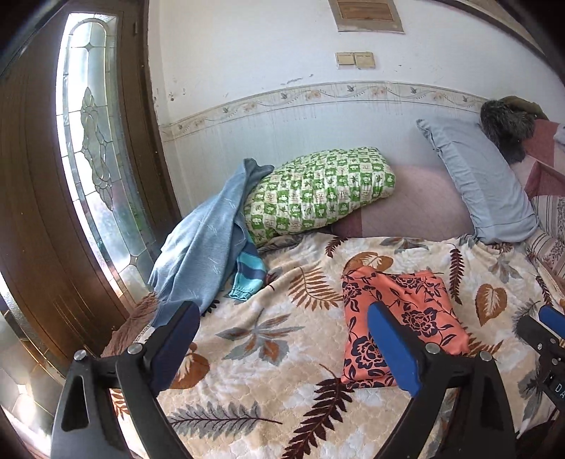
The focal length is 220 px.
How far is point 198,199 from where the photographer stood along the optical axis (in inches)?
47.63

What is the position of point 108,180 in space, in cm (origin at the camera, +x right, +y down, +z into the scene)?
(-76.3, -27.7, 69.7)

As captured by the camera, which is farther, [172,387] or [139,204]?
[139,204]

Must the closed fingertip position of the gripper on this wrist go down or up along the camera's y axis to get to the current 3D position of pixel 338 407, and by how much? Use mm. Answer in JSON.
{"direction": "down", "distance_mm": 219}

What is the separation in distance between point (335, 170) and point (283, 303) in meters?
0.45

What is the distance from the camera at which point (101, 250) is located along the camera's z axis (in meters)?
0.68

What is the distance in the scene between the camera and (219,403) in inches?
10.96

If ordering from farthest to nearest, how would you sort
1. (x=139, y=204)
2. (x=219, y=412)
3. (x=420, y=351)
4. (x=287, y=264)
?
(x=139, y=204)
(x=287, y=264)
(x=219, y=412)
(x=420, y=351)

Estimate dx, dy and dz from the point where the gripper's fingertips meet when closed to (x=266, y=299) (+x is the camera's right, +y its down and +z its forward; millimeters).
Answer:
(-37, 99, 374)

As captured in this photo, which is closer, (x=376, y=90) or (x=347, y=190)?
(x=347, y=190)

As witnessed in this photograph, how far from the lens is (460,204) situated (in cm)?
58.0

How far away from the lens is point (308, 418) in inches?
9.73

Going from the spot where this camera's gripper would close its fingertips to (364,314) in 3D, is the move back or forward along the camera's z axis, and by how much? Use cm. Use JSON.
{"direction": "forward", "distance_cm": 21.1}

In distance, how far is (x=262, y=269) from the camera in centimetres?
59.8

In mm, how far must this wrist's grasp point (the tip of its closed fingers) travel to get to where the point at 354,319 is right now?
266

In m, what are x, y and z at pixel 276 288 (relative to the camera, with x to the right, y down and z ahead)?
(-0.014, 0.113, 0.531)

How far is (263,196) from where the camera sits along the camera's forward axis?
679mm

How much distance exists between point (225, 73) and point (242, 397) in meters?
1.24

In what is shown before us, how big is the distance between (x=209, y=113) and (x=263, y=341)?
107.2 centimetres

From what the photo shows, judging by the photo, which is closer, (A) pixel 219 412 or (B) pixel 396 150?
(A) pixel 219 412

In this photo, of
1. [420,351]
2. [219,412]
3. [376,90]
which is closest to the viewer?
[420,351]

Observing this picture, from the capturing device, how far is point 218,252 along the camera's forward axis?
0.59 metres

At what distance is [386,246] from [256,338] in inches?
18.86

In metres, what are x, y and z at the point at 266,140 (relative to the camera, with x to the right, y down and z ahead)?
(-0.073, -0.491, 0.951)

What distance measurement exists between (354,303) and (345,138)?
773 mm

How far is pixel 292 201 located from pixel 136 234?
30.53 inches

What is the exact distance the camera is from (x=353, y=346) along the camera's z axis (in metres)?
0.30
